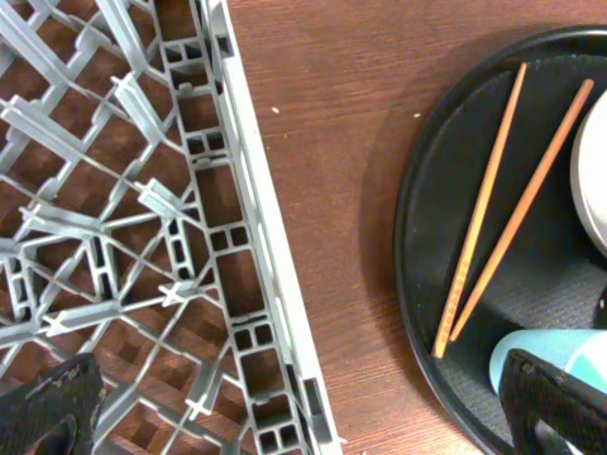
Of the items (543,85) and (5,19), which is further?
(543,85)

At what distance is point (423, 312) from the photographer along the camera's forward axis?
300mm

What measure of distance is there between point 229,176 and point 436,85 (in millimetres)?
180

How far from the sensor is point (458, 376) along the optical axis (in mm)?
298

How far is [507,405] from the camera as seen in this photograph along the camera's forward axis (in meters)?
0.093

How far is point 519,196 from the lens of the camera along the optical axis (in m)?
0.320

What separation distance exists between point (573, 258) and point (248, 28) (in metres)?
0.309

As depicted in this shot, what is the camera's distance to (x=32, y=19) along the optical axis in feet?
0.888

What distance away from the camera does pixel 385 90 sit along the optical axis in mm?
320

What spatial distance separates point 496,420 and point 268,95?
0.962 feet

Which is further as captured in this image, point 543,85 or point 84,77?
point 543,85

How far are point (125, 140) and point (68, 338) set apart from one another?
0.449 ft

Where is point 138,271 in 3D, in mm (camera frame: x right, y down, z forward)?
(-108, 28, 268)

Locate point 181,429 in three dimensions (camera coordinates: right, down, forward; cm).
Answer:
(-7.5, 12.4, 25.1)

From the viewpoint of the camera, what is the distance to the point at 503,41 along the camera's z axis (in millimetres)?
338

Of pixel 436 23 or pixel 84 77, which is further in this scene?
pixel 436 23

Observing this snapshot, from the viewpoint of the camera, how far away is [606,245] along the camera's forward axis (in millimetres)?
304
